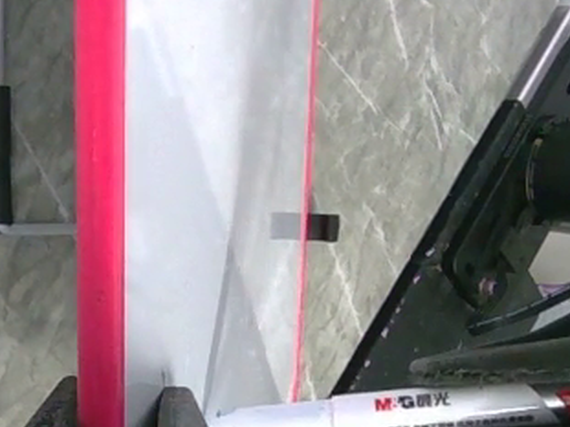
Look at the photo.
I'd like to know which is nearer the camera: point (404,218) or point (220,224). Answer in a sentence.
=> Between point (404,218) and point (220,224), the one more in the foreground is point (220,224).
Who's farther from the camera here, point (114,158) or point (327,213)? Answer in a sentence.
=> Of point (114,158) and point (327,213), the one sitting further away is point (327,213).
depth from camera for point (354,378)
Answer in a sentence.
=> From the viewpoint of this photo, point (354,378) is 453 mm away.
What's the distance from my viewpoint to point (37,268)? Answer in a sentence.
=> The camera's distance to point (37,268) comes out to 314 mm.
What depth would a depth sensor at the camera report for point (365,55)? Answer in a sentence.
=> Point (365,55) sits 434 mm from the camera.
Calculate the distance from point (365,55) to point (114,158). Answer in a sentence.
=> Going straight from point (365,55) to point (114,158) covers 340 mm.
